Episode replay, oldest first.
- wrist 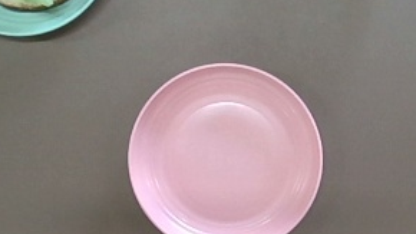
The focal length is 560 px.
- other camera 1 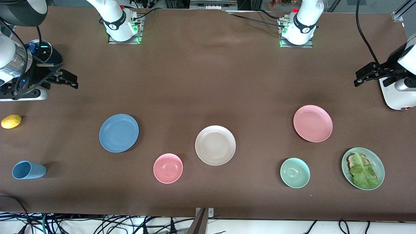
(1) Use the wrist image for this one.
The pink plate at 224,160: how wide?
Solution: around 0.199m
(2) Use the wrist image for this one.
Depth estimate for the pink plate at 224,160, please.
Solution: around 0.592m
